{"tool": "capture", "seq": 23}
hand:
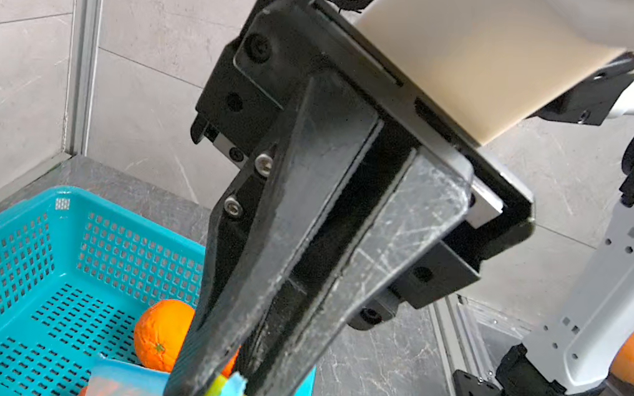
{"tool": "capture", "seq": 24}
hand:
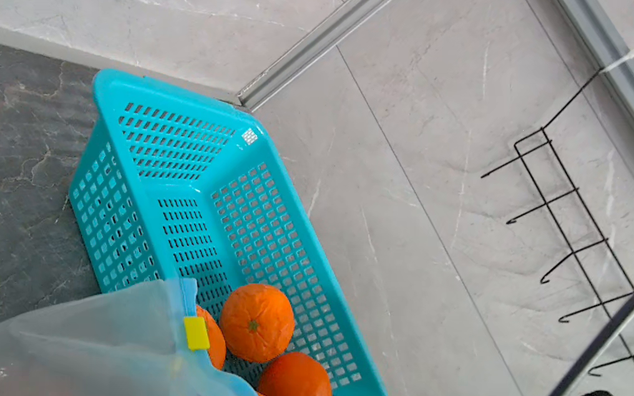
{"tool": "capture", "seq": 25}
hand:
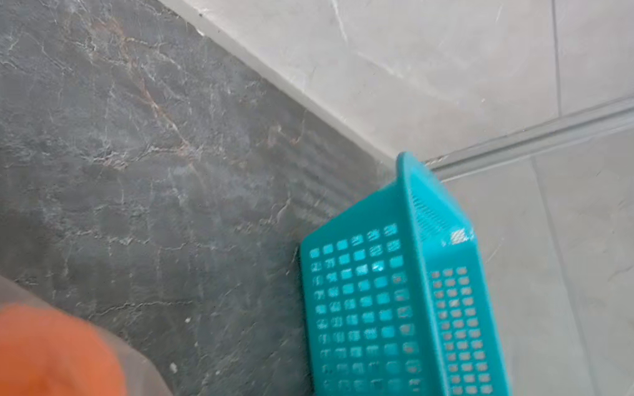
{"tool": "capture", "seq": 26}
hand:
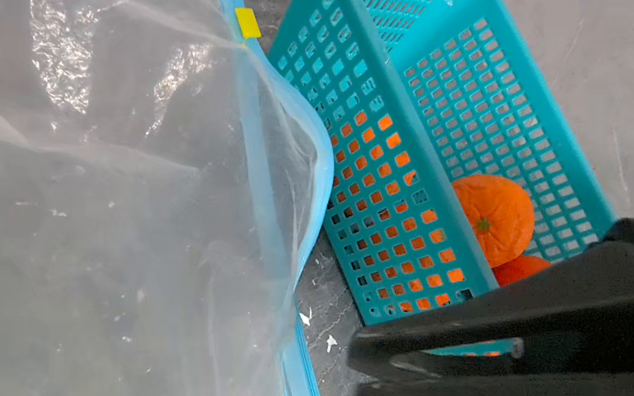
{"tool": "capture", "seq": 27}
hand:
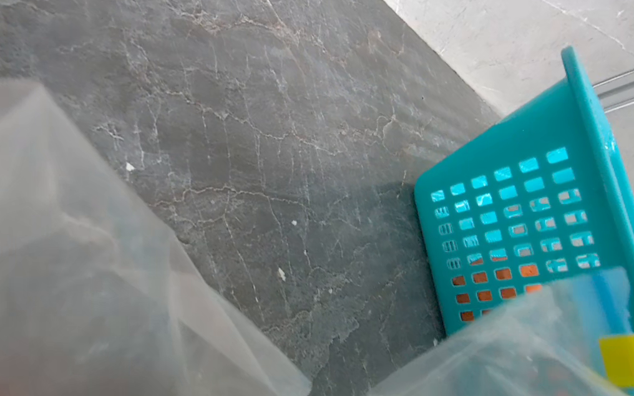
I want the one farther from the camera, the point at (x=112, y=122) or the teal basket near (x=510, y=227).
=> The teal basket near (x=510, y=227) is deeper.
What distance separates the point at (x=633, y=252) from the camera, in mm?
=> It's roughly 221 millimeters from the lens.
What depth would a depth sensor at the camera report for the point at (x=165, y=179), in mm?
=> Around 141 millimeters.
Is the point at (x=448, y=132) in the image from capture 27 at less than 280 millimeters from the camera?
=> no
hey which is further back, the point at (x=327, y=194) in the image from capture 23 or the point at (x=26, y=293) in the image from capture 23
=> The point at (x=26, y=293) in the image from capture 23 is farther.
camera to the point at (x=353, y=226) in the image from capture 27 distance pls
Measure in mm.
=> The depth is 240 millimeters.
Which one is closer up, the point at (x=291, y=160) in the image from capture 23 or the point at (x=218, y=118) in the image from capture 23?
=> The point at (x=291, y=160) in the image from capture 23, by the look of it.
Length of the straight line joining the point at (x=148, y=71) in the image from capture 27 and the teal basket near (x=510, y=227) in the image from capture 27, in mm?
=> It's about 215 millimeters.
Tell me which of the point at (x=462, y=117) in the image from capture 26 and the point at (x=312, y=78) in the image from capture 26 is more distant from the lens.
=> Looks like the point at (x=462, y=117) in the image from capture 26.
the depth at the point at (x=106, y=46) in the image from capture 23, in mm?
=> Looks like 717 millimeters.
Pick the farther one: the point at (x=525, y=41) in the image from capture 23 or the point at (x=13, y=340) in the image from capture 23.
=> The point at (x=13, y=340) in the image from capture 23 lies farther out.
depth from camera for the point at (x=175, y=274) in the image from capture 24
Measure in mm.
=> It's 251 millimeters away.
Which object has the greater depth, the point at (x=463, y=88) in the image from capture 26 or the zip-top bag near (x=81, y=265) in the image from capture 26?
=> It would be the point at (x=463, y=88) in the image from capture 26.
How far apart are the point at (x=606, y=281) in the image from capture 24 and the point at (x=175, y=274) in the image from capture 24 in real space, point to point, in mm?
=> Looks like 661 millimeters.
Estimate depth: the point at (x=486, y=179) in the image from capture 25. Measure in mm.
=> Roughly 833 millimeters from the viewpoint.
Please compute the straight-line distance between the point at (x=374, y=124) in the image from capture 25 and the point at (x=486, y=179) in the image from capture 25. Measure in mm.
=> Straight line: 299 millimeters.
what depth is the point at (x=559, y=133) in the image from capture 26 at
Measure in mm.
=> The camera is 410 millimeters from the point at (x=559, y=133) in the image from capture 26.
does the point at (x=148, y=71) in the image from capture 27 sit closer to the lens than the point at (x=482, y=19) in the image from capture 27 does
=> yes
